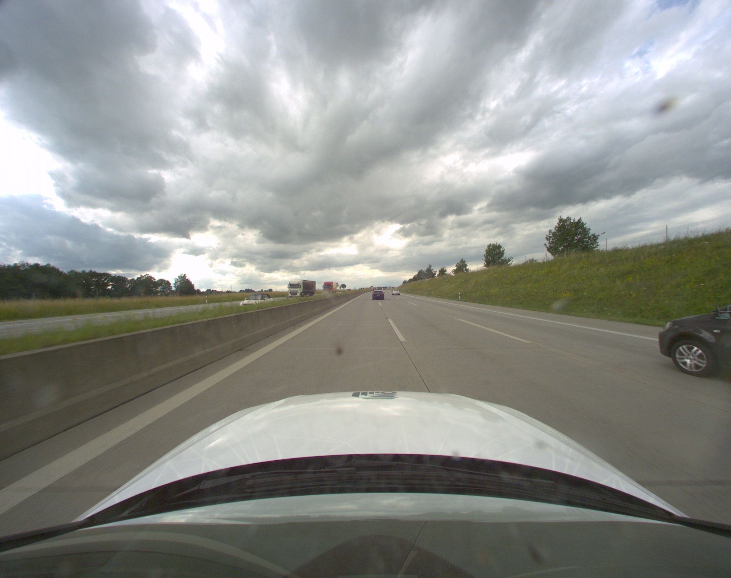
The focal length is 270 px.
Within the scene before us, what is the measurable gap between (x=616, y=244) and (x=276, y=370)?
3377 cm

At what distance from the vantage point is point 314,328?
10883 mm

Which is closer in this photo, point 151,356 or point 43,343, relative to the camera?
point 43,343

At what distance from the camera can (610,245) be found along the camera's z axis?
2713cm

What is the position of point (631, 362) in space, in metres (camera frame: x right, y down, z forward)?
(5.19, 1.48, 5.45)

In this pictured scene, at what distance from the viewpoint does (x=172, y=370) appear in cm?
473

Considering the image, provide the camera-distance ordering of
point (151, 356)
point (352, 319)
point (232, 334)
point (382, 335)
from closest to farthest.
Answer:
point (151, 356) < point (232, 334) < point (382, 335) < point (352, 319)

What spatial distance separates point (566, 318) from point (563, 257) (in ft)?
82.0

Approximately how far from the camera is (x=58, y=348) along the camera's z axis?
3170mm

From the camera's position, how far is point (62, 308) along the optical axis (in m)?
23.6

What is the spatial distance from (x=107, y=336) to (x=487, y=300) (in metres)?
28.7

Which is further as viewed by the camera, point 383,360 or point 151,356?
point 383,360

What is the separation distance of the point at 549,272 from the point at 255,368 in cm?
3409

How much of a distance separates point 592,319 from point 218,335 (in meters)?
15.5

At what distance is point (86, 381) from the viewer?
340cm

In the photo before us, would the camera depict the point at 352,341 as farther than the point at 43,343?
Yes

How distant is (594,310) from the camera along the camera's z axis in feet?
58.2

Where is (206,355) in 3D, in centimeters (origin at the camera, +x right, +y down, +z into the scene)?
(-345, 141, 573)

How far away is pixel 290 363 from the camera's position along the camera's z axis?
5737mm

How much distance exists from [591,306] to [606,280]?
4.89 m

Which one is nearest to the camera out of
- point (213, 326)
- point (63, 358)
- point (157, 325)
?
point (63, 358)

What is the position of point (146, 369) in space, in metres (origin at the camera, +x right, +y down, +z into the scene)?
(-3.53, 1.27, 4.31)

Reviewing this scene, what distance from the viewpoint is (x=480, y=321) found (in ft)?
41.5
